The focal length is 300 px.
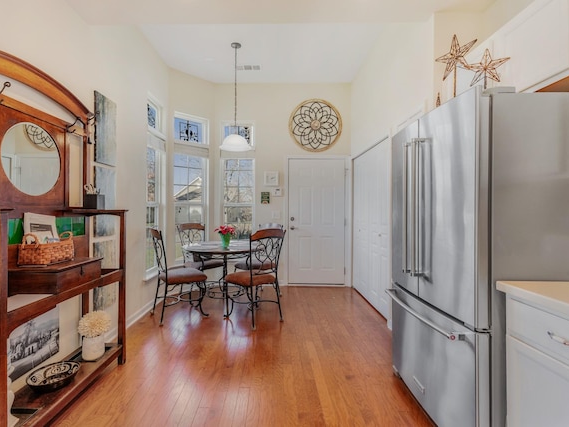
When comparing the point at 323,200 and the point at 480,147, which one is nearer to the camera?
the point at 480,147

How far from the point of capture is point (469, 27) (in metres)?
2.34

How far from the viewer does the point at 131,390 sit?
6.53ft

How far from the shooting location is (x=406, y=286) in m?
2.06

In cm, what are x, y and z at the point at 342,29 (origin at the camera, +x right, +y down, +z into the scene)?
(64, -205, 341)

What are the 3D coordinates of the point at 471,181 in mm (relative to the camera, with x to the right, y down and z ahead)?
(872, -150, 1459)

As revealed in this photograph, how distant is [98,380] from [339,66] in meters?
4.45

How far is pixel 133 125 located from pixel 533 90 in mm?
3340

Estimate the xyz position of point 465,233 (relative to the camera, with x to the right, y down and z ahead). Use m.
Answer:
(0.86, 0.10, 1.49)

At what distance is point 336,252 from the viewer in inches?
192

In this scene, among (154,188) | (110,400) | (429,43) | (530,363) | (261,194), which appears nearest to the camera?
(530,363)

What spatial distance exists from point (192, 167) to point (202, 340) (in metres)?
2.68

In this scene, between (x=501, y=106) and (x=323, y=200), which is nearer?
(x=501, y=106)

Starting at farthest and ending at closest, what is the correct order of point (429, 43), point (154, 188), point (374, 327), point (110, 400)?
point (154, 188) > point (374, 327) > point (429, 43) > point (110, 400)

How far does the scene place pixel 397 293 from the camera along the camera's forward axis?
221 cm

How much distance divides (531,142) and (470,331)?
92 cm

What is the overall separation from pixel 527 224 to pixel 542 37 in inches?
36.9

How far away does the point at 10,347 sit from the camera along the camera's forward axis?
1689mm

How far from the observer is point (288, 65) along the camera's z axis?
4225mm

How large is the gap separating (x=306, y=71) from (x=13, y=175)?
383 centimetres

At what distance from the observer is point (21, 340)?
1774 millimetres

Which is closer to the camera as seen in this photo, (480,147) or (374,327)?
(480,147)

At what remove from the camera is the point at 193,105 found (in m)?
4.51
